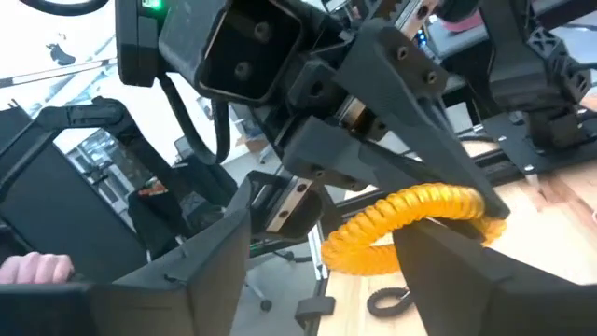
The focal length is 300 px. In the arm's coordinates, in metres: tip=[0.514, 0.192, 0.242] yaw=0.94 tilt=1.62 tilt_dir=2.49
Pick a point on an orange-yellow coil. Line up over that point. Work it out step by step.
Orange-yellow coil: at (436, 200)
Spot straight below the gripper: below the picture
Gap right in the picture ≈ 0.035 m
Gap up in the picture ≈ -0.015 m (measured in the arm's xy plane; from this camera angle, the point appears above the landing spot)
Picture right, in the arm's axes = (cos(yaw), sin(yaw)) = (cos(0.94), sin(0.94)) = (0.590, 0.808)
Picture up, in the arm's axes = (-sin(yaw), cos(yaw)) = (-0.808, 0.590)
Move = gap right · picture right + gap up · picture up = 0.035 · (0.590, 0.808) + (-0.015) · (-0.808, 0.590) = (0.033, 0.019) m
Goal = tip + move = (0.514, 0.192) + (0.033, 0.019) = (0.547, 0.211) m
Length of the move = √(0.033² + 0.019²) = 0.038 m
Lined up before the move (within 0.02 m)? 0.038 ≥ 0.02, so no
